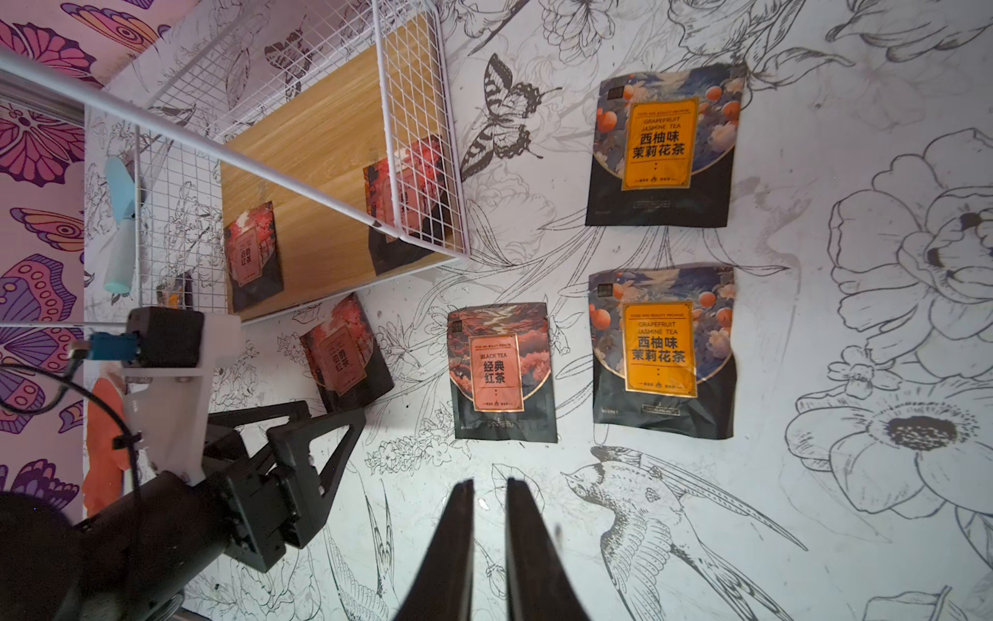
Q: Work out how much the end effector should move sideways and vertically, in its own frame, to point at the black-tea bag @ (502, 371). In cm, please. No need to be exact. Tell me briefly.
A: It's 1 centimeter to the right and 6 centimeters down.
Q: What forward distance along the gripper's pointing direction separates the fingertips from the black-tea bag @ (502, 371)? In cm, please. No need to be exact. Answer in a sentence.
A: In the gripper's forward direction, the gap from the tips to the black-tea bag @ (502, 371) measures 14 centimeters.
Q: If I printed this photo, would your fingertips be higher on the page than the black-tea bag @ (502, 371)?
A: No.
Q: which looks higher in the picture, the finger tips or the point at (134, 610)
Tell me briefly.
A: In the picture, the finger tips appear higher than the point at (134, 610).
